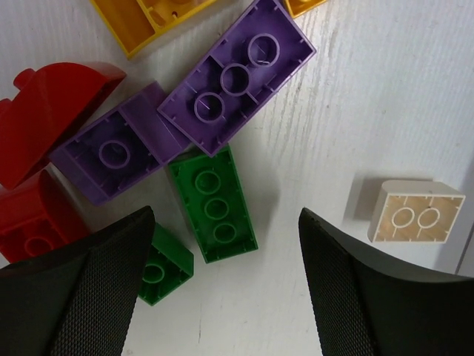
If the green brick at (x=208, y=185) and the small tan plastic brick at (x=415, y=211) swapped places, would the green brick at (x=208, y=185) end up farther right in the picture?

Yes.

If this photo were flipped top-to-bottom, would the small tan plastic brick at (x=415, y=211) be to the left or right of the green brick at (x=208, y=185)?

Right.

